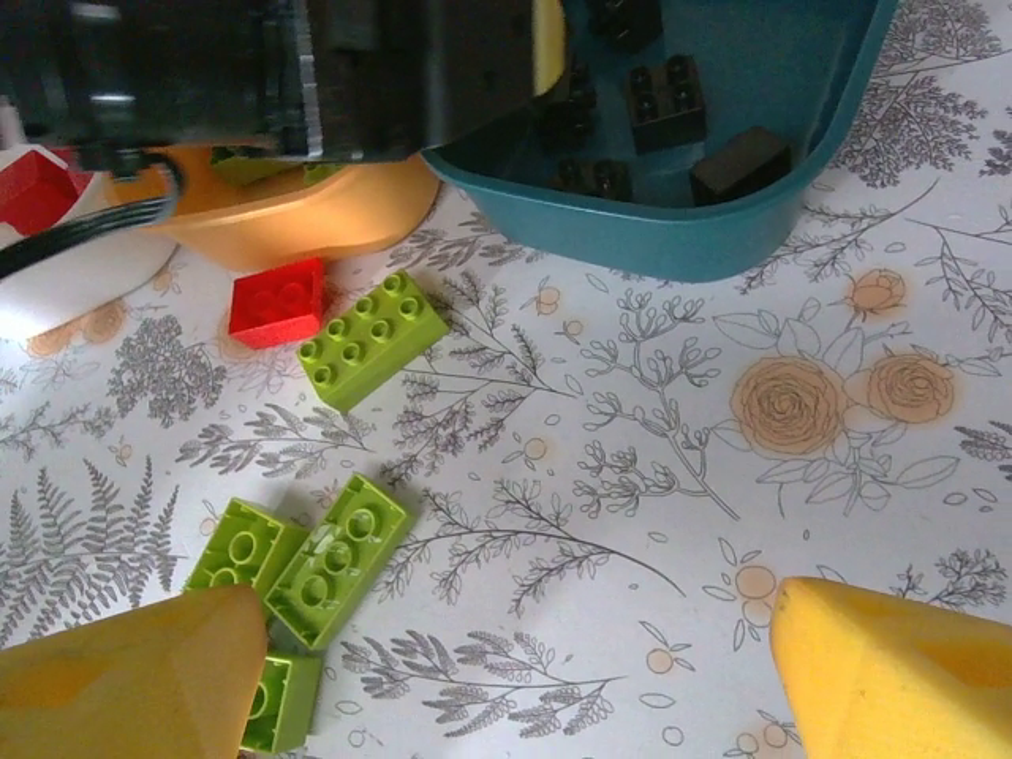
> Assuming the lime-green lego at (391, 324) stays put, should the lime-green brick at (250, 546) be carried down or up in the picture to reach it?
Up
> Is the lime-green lego at (391, 324) too wide for the fingers, given they open to 8.9 centimeters? (Y/N)
N
> To get to the lime-green brick at (250, 546), does the orange container at (272, 222) need to travel up or down in the frame?
Down
